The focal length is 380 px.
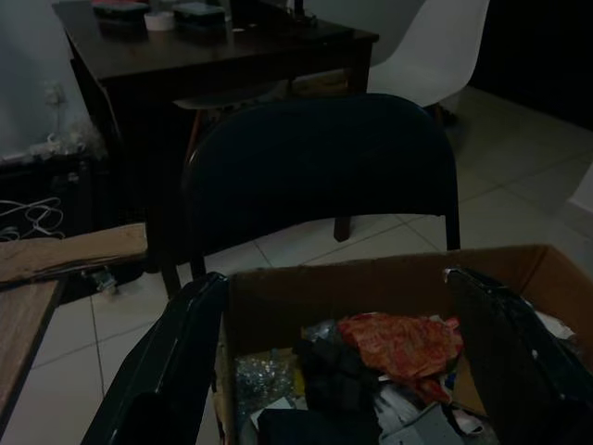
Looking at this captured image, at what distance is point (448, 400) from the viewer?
0.408 meters

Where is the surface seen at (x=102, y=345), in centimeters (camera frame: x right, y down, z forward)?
(-52.1, 31.7, 98.6)

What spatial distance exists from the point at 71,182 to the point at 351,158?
1.270 m

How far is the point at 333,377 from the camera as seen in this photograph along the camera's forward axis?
428mm

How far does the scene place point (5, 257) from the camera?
280 mm

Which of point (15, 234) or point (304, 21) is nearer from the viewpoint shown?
point (304, 21)

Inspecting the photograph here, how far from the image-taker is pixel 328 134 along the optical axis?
527 mm

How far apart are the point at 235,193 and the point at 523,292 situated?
451 millimetres

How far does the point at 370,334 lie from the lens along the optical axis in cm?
45.5

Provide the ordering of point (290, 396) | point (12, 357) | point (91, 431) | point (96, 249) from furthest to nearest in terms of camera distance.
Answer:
point (290, 396) > point (96, 249) > point (12, 357) > point (91, 431)

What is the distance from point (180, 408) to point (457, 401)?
422mm

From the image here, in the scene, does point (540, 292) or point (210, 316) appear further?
point (540, 292)

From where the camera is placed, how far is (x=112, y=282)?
1.083 meters

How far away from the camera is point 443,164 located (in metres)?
0.572

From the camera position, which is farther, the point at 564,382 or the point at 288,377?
the point at 288,377

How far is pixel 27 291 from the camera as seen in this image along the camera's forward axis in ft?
0.859

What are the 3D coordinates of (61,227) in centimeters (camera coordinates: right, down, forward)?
(-80.8, 0.8, 126.5)

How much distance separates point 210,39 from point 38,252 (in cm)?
76.1

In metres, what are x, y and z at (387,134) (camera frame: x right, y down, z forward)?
(0.128, -0.131, 0.546)

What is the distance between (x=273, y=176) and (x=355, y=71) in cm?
57.6

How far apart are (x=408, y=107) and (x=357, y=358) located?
1.170 feet

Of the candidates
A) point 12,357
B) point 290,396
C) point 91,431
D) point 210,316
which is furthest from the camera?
point 290,396

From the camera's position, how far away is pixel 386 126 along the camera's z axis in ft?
1.783
